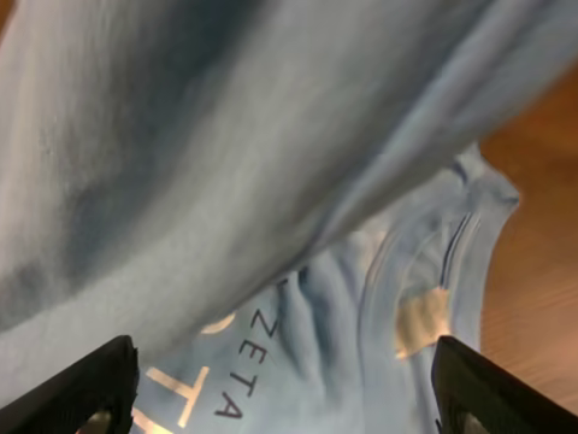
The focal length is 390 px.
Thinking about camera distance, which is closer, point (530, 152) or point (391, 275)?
point (391, 275)

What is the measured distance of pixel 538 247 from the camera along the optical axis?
236 millimetres

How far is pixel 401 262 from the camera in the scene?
23.6cm

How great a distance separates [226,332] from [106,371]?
0.474 feet

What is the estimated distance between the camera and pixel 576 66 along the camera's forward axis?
319 mm

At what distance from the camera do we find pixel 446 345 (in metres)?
0.089

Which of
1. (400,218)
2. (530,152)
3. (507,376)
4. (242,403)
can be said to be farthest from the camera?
(530,152)

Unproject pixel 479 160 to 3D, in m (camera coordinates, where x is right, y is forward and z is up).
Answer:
(0.134, 0.273, 0.039)

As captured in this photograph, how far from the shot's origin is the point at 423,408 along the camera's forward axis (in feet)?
0.636

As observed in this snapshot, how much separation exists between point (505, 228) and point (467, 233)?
24mm

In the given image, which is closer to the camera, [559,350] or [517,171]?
[559,350]

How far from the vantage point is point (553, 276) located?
0.741ft

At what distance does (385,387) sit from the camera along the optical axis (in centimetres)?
20.0

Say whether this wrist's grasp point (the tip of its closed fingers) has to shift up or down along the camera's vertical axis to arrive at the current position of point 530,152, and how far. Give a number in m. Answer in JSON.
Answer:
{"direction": "up", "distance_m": 0.080}

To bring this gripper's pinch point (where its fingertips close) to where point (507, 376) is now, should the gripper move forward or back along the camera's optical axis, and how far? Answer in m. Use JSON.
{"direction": "back", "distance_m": 0.023}

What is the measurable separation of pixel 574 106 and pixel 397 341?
23.6 cm

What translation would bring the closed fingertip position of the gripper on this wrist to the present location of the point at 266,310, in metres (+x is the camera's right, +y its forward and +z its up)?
(-0.012, 0.130, -0.020)

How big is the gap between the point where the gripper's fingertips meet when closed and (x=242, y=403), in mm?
124

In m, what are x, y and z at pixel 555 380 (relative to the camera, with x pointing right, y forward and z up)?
(0.136, 0.197, -0.083)

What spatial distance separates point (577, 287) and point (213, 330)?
0.209 metres

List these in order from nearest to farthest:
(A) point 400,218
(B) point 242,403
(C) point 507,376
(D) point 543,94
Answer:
(C) point 507,376
(B) point 242,403
(A) point 400,218
(D) point 543,94

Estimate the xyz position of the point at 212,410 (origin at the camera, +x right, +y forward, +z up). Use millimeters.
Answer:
(-39, 199, -99)

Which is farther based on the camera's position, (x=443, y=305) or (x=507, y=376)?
(x=443, y=305)

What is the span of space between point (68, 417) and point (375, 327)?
0.573 ft

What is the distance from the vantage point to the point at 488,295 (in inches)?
8.75

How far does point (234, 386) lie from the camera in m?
0.204

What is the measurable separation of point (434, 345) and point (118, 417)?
0.564 ft
